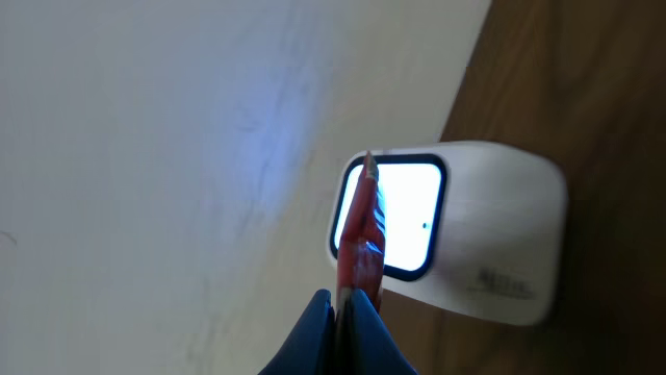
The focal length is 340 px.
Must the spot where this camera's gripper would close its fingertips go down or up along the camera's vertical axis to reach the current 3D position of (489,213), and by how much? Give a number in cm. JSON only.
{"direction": "up", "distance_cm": 2.1}

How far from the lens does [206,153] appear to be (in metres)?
0.254

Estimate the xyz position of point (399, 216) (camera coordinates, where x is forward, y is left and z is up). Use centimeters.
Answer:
(20.3, -3.8, -1.7)

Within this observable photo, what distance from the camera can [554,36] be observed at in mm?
227

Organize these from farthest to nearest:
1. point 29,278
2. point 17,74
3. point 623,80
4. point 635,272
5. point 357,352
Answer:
point 29,278
point 17,74
point 623,80
point 635,272
point 357,352

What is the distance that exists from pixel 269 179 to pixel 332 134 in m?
0.063

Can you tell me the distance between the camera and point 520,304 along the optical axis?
16.9cm

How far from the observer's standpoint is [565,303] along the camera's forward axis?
174 millimetres

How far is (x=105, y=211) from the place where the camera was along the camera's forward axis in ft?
0.807

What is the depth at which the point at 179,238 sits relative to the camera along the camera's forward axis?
0.265 metres

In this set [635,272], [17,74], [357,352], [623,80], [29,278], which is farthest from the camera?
[29,278]

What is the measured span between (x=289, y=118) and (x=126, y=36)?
121 mm

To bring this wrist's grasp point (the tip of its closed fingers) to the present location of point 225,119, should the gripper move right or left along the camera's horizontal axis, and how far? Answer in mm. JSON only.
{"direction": "left", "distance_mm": 81}

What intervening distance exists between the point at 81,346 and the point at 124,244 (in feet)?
0.305

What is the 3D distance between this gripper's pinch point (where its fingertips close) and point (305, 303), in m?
0.231

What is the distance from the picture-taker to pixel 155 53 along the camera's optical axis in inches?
9.09

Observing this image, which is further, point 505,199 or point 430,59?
point 430,59

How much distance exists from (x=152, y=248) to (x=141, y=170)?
0.062 metres

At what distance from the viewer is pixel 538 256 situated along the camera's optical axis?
172mm

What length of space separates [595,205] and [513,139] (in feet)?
0.248

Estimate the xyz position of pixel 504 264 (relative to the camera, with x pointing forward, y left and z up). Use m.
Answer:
(0.167, -0.084, -0.038)

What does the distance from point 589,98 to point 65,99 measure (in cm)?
32.8

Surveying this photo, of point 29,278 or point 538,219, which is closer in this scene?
point 538,219

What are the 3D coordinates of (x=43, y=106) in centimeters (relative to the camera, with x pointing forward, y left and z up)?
(22.1, 19.3, 5.3)

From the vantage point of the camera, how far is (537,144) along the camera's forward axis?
0.216 metres

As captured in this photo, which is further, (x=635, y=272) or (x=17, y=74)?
(x=17, y=74)

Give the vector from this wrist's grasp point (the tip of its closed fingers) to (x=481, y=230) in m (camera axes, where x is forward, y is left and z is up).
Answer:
(0.073, -0.074, 0.012)
